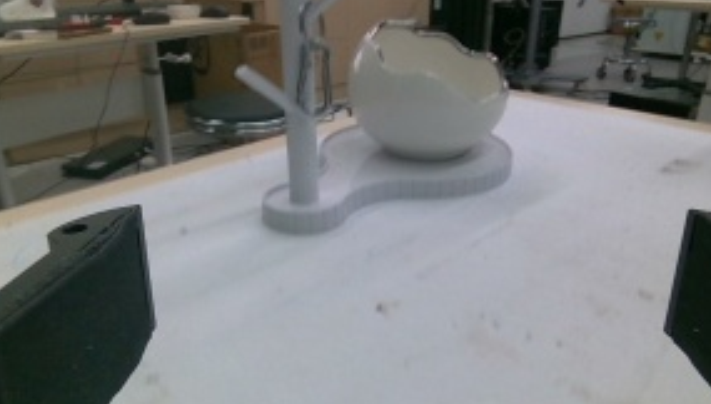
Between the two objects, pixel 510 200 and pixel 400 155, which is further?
pixel 400 155

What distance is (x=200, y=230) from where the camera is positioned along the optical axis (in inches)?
13.95

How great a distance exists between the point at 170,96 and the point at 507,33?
2.476 m

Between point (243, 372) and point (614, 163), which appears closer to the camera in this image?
point (243, 372)

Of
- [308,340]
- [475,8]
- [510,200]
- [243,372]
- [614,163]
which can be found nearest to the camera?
[243,372]

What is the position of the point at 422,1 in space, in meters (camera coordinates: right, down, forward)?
(0.438, -1.307, 3.506)

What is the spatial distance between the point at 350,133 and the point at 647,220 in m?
0.261

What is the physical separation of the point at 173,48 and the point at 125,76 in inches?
9.03

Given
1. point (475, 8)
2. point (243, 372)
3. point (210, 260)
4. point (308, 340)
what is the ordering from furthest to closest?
point (475, 8)
point (210, 260)
point (308, 340)
point (243, 372)

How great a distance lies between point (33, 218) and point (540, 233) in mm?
344

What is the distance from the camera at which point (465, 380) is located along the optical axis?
22.9 centimetres

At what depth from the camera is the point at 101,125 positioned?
6.247 feet

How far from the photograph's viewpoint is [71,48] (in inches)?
48.35

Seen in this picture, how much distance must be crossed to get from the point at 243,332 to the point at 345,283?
2.62 inches

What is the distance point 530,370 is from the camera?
0.236m

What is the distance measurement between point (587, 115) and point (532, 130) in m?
0.105

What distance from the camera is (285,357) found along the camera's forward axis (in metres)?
0.240

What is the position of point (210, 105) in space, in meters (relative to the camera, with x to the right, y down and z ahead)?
(-0.381, -0.252, 1.418)

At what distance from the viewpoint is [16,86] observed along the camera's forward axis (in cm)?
168.7

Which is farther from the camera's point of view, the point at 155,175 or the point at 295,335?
the point at 155,175

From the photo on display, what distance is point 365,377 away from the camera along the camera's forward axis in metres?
0.230

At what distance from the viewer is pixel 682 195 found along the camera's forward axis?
418mm

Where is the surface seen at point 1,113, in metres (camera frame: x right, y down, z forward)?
(-1.104, -0.276, 1.663)
